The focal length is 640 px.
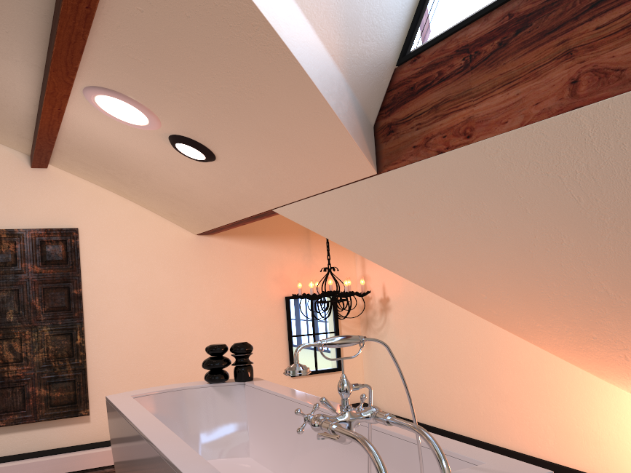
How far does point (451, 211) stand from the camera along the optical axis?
7.54ft

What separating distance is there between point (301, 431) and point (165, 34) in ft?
4.33

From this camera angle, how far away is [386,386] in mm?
5018

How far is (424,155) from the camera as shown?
2215 millimetres

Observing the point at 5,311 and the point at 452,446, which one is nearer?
the point at 452,446

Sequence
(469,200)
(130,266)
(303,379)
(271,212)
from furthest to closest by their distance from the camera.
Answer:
(303,379)
(130,266)
(271,212)
(469,200)

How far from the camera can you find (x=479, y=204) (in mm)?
2162

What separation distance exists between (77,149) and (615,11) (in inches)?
121

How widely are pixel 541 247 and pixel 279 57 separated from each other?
102 cm

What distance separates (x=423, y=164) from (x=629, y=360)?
0.95m

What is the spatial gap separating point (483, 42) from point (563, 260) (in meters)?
0.72

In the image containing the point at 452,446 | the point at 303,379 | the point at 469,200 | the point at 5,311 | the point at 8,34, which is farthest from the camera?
the point at 303,379

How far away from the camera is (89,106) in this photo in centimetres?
300

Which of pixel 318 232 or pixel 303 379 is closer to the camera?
pixel 318 232

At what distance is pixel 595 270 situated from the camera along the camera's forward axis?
1980mm

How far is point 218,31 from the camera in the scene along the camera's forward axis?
1977 millimetres

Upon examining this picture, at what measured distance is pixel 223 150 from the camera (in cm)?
292

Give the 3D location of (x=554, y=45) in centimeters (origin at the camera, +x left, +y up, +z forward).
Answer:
(-62, 49, 171)

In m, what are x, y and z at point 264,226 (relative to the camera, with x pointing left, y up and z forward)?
(0.40, 0.08, 5.05)

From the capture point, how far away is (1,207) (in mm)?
4243

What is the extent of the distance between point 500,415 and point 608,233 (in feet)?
7.63

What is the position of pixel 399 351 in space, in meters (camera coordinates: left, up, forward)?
(-0.63, -0.87, 4.82)
